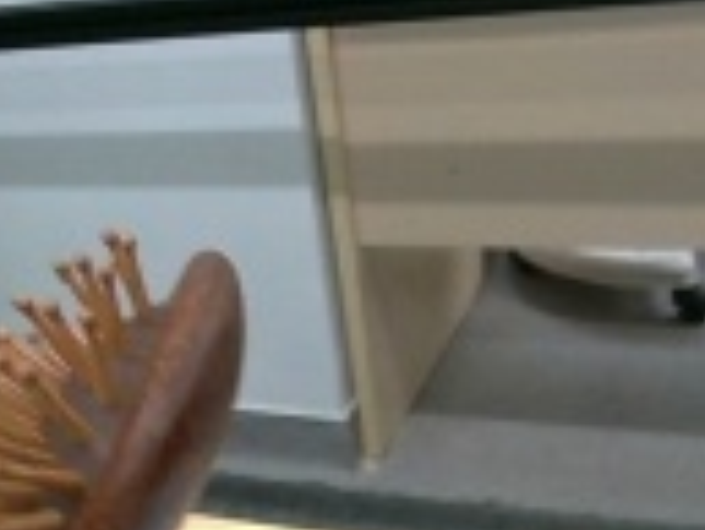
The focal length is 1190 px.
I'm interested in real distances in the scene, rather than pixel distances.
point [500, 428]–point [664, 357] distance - 0.30 metres
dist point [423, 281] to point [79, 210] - 0.52 metres
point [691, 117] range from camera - 1.34 metres
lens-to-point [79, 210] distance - 1.59 metres
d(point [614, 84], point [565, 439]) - 0.52 metres
